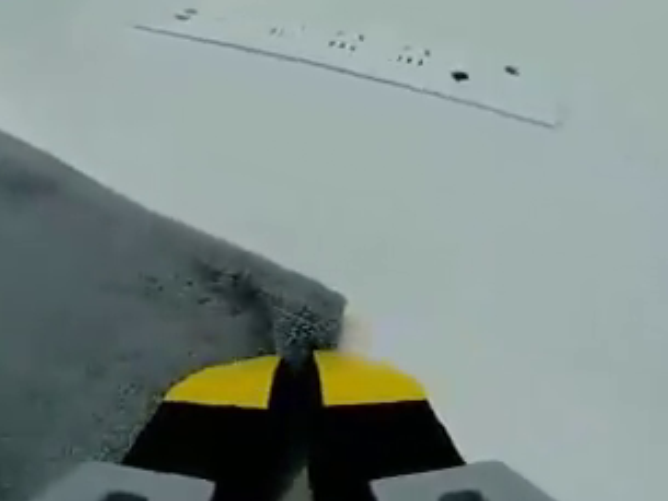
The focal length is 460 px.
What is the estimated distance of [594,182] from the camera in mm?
181

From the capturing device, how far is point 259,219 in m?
0.171

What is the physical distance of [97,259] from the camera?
148 millimetres

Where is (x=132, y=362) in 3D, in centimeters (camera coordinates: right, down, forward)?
(-5.8, 3.6, 12.6)

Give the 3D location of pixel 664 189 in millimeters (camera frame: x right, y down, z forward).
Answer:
(157, -18, 177)

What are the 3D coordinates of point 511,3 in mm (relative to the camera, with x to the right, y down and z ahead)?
(145, -183, 305)

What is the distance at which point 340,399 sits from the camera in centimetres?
9.5

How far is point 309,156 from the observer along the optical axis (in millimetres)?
193

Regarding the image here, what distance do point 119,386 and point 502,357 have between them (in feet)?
0.371

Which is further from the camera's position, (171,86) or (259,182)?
(171,86)

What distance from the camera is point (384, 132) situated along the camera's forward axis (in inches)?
7.98

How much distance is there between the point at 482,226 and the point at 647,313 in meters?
0.074

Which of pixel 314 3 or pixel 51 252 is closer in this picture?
pixel 51 252

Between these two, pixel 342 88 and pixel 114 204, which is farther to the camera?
pixel 342 88

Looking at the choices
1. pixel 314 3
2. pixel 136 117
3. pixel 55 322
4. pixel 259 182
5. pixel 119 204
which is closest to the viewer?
pixel 55 322

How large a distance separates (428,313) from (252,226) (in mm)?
70

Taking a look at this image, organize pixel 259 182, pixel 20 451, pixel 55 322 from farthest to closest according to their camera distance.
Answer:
pixel 259 182
pixel 55 322
pixel 20 451

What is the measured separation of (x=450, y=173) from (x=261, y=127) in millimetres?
87

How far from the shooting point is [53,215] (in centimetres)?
16.0

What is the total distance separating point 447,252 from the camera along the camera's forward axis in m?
0.161

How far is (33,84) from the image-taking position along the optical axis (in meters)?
0.240

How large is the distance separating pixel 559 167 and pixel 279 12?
0.712ft

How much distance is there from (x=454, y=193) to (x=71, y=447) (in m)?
0.160
